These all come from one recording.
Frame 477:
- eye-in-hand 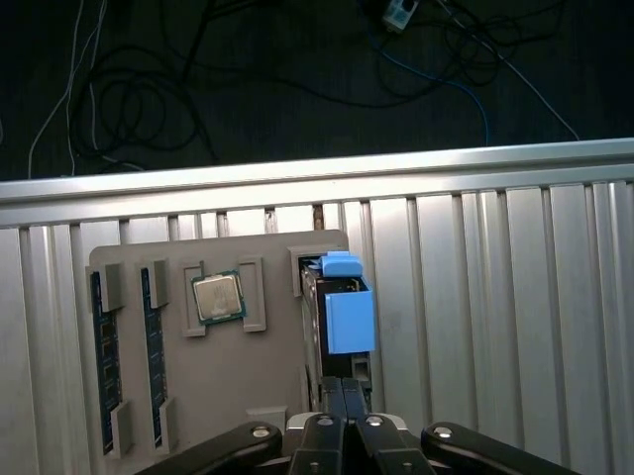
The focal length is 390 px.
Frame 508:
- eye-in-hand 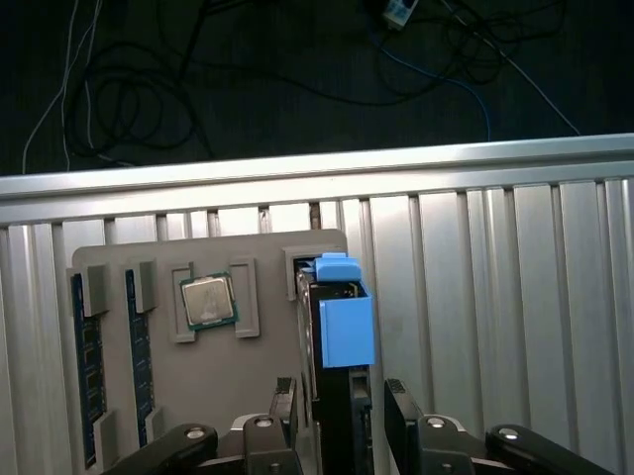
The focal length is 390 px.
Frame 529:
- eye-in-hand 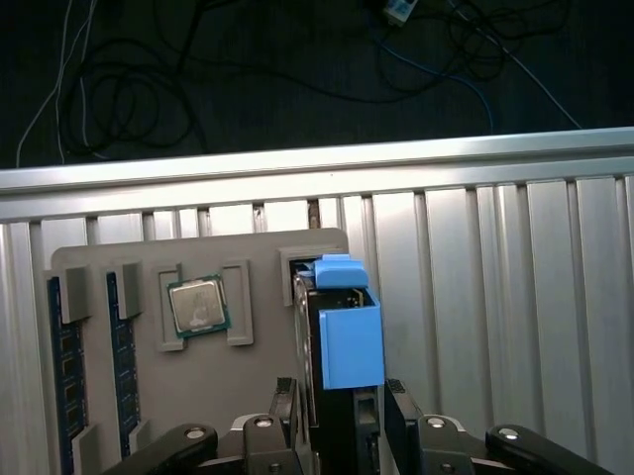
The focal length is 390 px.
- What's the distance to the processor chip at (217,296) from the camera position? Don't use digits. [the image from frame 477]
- Three hundred four millimetres.
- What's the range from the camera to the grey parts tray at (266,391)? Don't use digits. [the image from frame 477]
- Three hundred eighteen millimetres.
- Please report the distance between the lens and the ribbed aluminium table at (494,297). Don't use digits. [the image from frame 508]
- Three hundred seventeen millimetres.
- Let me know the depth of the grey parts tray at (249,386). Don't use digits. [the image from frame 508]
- Two hundred ninety-nine millimetres.
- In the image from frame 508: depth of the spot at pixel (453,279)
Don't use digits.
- Three hundred sixteen millimetres.
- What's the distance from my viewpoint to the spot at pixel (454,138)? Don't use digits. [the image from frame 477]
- One thousand one hundred seventy-one millimetres.
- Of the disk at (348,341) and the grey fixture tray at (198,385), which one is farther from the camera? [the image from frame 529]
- The grey fixture tray.
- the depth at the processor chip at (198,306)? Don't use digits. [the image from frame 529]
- Two hundred sixty-three millimetres.
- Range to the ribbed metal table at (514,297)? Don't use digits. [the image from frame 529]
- Two hundred ninety-six millimetres.
